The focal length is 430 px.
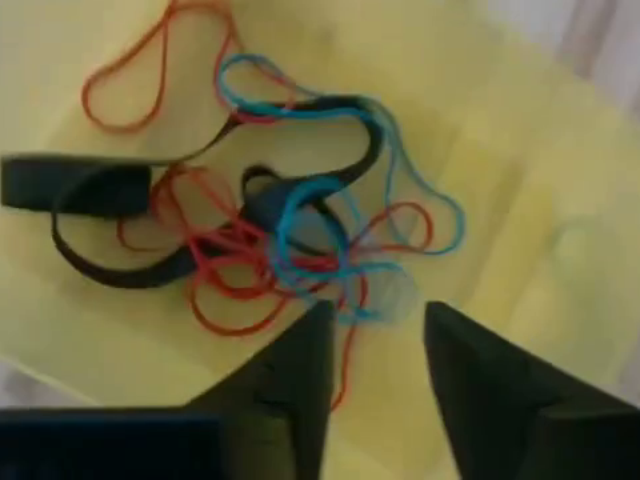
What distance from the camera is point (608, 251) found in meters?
0.235

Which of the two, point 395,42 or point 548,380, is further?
point 395,42

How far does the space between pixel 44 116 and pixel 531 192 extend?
0.241 m

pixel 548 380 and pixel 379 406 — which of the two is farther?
pixel 379 406

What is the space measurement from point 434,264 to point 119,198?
14.9 cm

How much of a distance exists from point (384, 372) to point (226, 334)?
0.258 ft

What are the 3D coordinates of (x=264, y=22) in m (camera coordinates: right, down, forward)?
(-0.027, -0.107, 0.213)

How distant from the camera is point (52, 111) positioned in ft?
0.643

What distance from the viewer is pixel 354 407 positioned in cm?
20.7

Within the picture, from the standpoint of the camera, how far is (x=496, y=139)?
0.229 m

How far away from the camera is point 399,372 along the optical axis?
0.694ft

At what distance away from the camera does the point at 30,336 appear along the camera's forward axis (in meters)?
0.189

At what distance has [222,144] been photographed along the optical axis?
8.06 inches

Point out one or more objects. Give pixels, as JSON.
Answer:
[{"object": "flat black band", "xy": [142, 278]}]

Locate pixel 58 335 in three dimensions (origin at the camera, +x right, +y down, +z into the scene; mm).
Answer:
(-113, 41, 191)

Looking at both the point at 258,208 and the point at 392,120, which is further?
the point at 392,120

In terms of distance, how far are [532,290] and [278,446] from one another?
21.3 cm

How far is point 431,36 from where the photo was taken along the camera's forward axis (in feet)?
0.748
